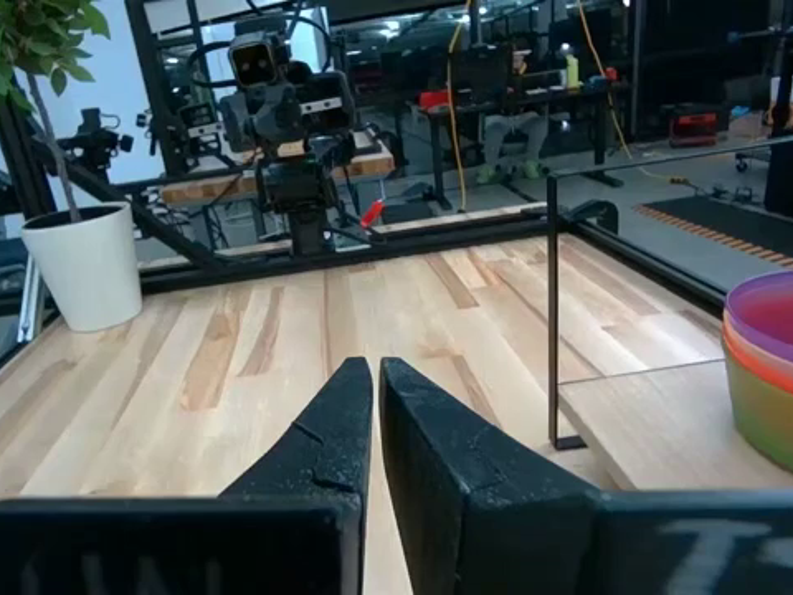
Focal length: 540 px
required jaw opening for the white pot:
108 millimetres
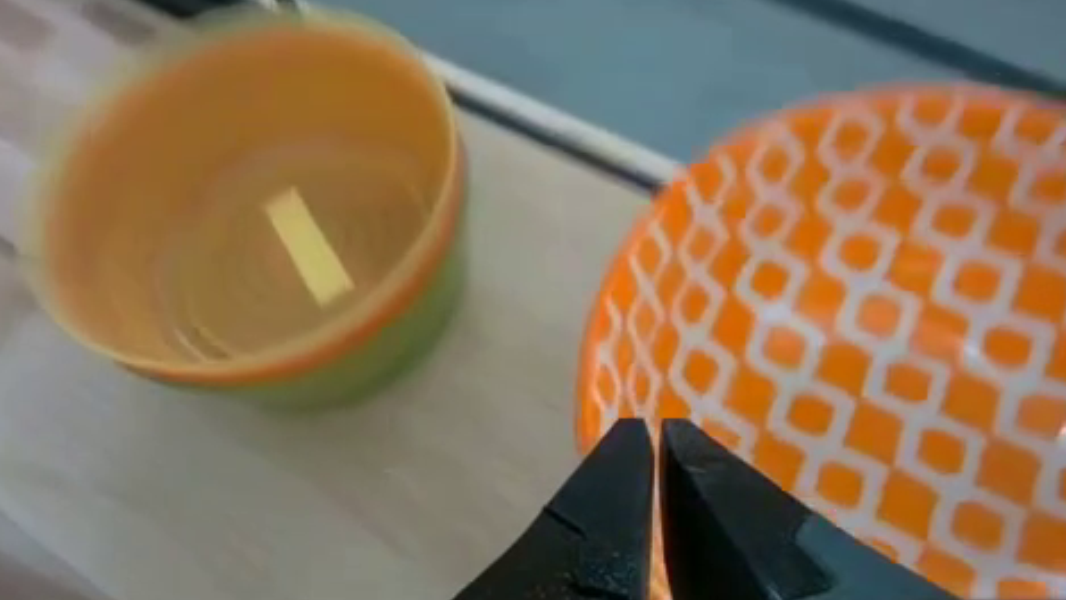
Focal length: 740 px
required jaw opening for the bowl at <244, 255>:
118 millimetres
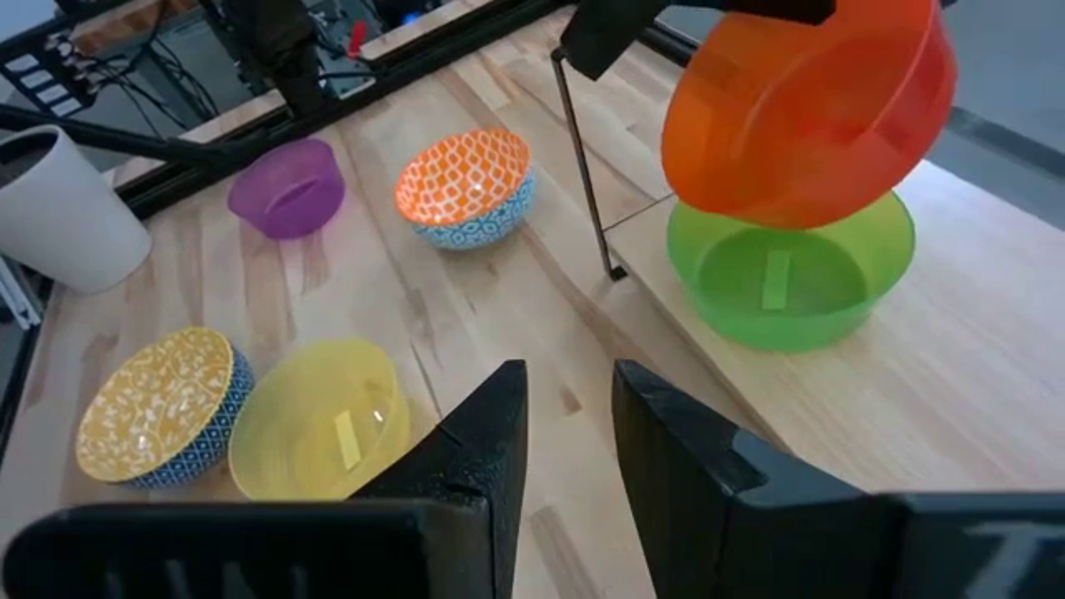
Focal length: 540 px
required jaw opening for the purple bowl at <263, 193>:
111 millimetres
